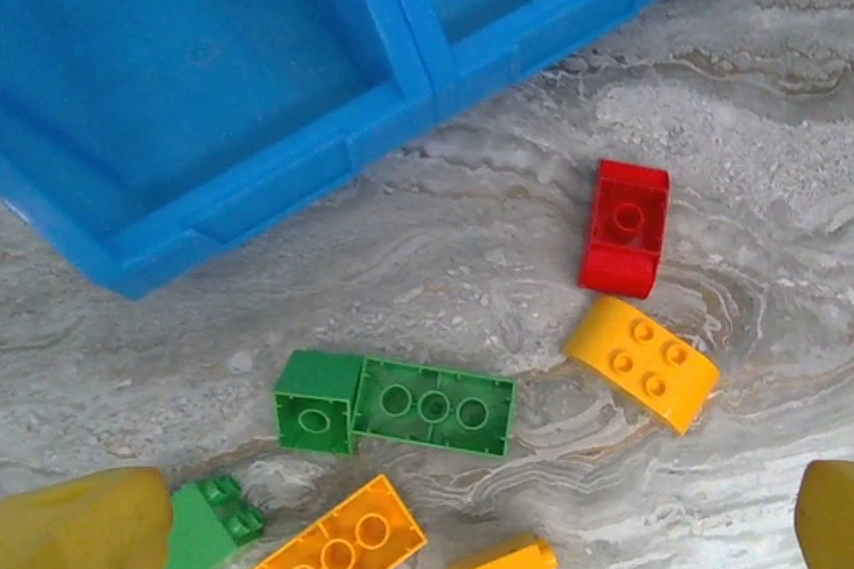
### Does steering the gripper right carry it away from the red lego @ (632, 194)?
No

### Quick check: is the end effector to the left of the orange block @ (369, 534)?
No

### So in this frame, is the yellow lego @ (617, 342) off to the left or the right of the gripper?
right

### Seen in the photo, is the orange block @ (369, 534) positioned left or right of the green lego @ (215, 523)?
right

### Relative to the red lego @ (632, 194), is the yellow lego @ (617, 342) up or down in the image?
down

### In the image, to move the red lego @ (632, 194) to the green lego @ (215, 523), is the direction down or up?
down

